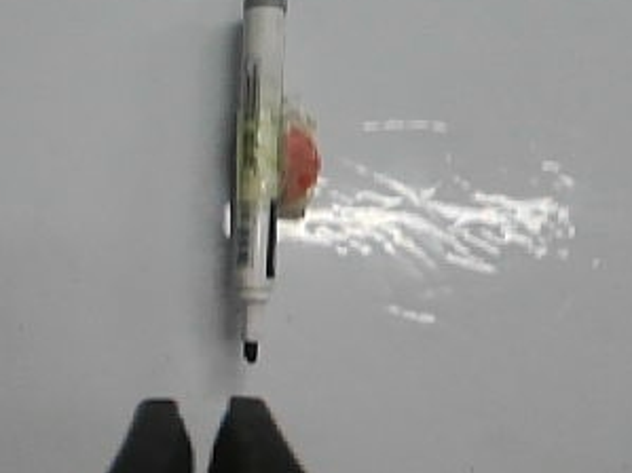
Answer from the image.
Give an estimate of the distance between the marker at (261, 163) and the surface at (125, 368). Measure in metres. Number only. 0.089
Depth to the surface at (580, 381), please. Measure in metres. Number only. 0.396
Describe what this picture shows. An uncapped white marker with a dark tip and a red lump attached to its side is seen against a glossy pale grey surface, with two dark gripper fingertips at the bottom edge.
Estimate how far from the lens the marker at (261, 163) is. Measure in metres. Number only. 0.358
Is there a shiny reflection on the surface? Yes, bright streaks of light reflect off the surface.
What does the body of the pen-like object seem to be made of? Probably plastic.
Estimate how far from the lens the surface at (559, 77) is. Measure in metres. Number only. 0.396
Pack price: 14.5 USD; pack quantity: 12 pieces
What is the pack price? The pack price is 14.5 USD.
